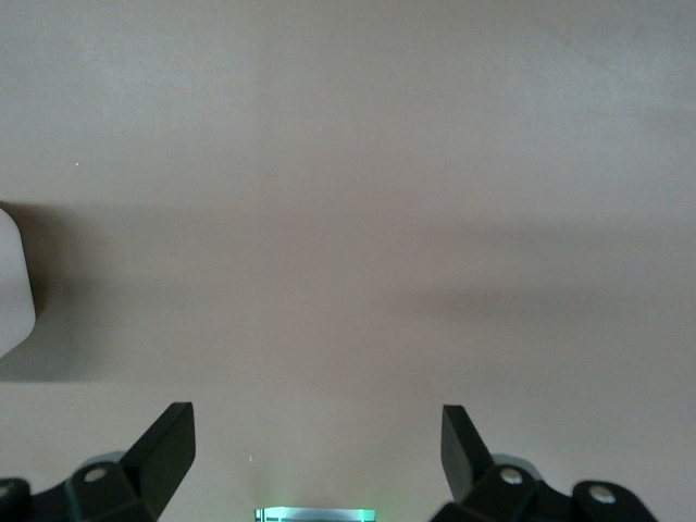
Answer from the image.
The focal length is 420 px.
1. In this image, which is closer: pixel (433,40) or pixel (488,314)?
Pixel (433,40).
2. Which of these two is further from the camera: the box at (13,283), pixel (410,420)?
Pixel (410,420).
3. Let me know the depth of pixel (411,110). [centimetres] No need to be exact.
~49 cm.
